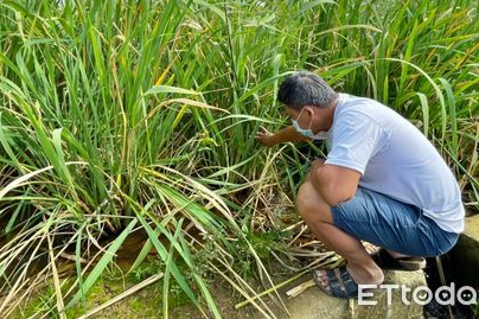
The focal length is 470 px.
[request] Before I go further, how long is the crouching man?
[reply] 0.95 m
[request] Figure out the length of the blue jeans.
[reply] 0.53 m
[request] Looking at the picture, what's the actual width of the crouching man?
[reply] 0.61 m
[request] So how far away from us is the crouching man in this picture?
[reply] 2.10 m
